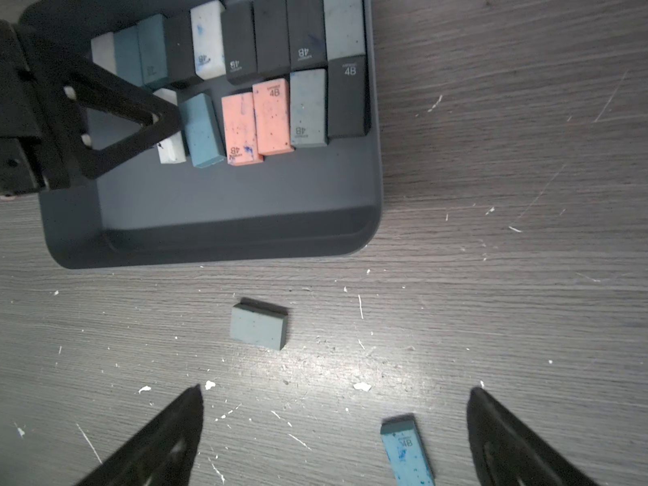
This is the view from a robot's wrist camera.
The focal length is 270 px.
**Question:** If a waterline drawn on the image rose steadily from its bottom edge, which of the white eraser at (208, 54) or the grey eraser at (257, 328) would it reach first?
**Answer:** The grey eraser

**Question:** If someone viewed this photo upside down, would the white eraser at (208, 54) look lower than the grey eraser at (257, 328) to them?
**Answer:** Yes

